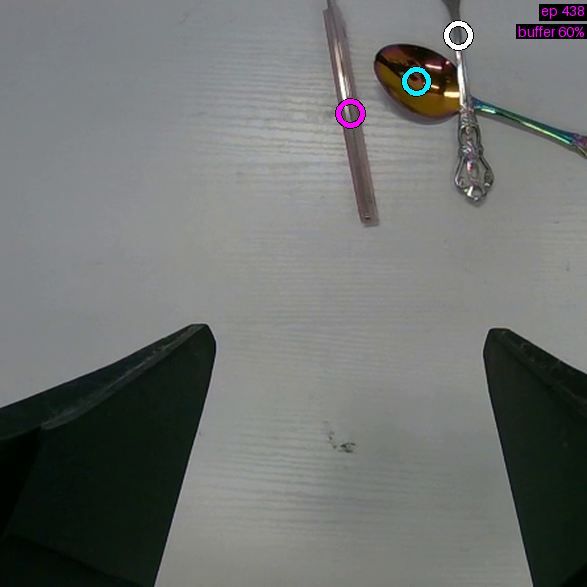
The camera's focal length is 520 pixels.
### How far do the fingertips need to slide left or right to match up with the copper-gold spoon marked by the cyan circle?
Right by 3.0 cm.

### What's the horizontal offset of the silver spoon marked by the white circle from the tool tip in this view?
Right by 5.4 cm.

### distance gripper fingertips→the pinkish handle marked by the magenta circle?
16.7 cm.

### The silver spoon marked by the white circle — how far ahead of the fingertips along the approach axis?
19.6 cm.

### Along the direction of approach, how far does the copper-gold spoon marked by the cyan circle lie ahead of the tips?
16.4 cm.

